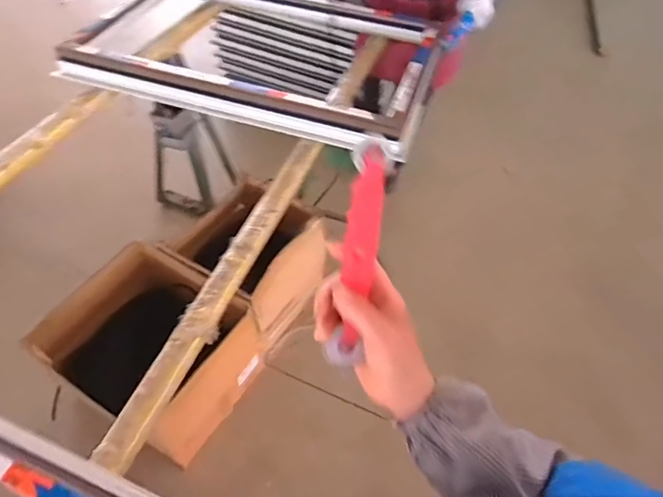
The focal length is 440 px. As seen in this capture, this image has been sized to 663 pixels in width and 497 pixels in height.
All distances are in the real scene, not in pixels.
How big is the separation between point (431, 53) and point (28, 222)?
2236 millimetres

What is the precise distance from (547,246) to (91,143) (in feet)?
8.074

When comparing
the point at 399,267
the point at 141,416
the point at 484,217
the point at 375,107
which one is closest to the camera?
the point at 141,416

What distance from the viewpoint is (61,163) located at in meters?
2.457

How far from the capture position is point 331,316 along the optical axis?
1.267 ft

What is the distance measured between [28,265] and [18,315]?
266mm

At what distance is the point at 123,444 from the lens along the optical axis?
2.146ft

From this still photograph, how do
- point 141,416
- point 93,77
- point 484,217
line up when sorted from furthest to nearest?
point 484,217
point 93,77
point 141,416

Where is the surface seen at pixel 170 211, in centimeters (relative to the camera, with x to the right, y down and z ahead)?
(-77.7, -17.7, 212.4)

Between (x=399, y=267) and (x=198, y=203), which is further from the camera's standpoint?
(x=198, y=203)

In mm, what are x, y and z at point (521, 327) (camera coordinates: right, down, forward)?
(663, 277, 1538)

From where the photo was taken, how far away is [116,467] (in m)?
0.637

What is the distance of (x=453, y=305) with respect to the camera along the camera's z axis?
1675 millimetres

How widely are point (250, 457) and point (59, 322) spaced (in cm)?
76.8

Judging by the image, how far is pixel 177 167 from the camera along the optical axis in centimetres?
227.8

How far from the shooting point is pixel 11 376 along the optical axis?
221.0cm

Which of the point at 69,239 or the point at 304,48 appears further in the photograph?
the point at 69,239

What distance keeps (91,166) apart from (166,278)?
1.402 m

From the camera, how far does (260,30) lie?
2206 mm

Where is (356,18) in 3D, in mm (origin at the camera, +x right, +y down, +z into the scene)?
(88, -805, 1541)

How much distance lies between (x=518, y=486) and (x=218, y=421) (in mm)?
1287

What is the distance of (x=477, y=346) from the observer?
65.21 inches

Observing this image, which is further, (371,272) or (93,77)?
(93,77)
